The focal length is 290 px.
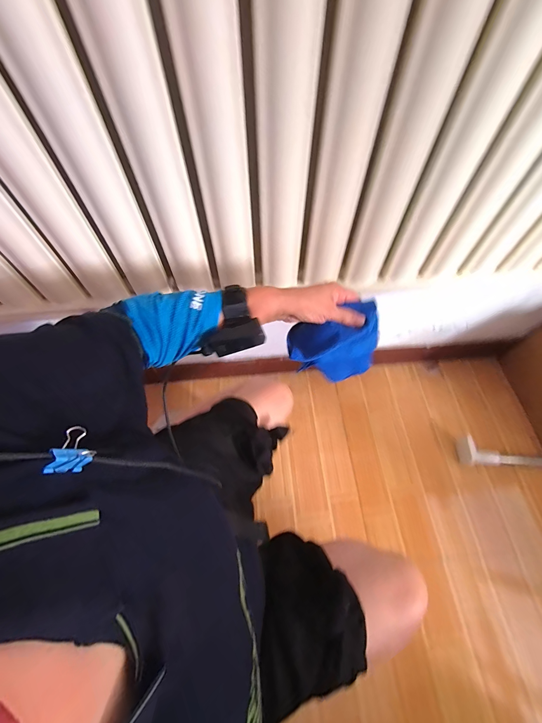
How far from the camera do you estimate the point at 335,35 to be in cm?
30.2

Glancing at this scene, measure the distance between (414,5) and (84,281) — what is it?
0.615 metres

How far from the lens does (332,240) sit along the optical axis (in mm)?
511

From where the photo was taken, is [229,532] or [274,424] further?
[274,424]

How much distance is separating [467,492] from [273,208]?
1004 millimetres

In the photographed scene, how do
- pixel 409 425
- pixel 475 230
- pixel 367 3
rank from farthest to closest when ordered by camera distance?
1. pixel 409 425
2. pixel 475 230
3. pixel 367 3

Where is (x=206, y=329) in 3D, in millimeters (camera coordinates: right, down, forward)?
(-86, -42, 388)

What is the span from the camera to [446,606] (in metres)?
0.723

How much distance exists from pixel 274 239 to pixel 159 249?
20.7 cm

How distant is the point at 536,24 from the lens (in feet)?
1.013

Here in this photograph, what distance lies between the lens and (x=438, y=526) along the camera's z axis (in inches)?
33.13

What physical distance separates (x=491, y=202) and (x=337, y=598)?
0.658m

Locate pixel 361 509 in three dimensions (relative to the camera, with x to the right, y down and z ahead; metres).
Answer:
(0.265, 0.431, 0.851)

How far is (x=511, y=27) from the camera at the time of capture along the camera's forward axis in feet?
1.003

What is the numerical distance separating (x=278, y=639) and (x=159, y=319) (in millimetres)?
452

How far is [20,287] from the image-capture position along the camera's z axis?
1.805 ft

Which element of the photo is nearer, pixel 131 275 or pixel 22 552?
pixel 22 552

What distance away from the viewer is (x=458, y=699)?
660mm

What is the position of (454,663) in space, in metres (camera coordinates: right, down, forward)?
(0.433, 0.712, 0.687)

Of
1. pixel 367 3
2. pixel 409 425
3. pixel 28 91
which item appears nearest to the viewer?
pixel 367 3

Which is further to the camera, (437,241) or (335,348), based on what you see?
(437,241)

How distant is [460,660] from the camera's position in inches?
26.90

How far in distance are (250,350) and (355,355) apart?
509 millimetres
